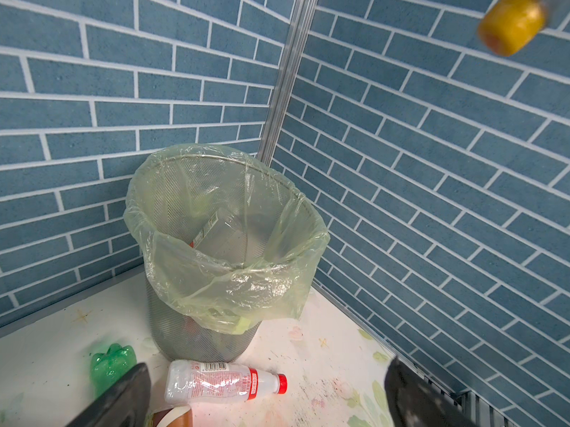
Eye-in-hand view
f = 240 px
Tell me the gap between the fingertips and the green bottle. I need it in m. 0.381
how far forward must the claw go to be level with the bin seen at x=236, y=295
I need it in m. 0.124
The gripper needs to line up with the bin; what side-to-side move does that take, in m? 0.027 to the left
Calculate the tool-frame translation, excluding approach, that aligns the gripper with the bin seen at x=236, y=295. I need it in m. 0.027 to the left, then 0.070 down
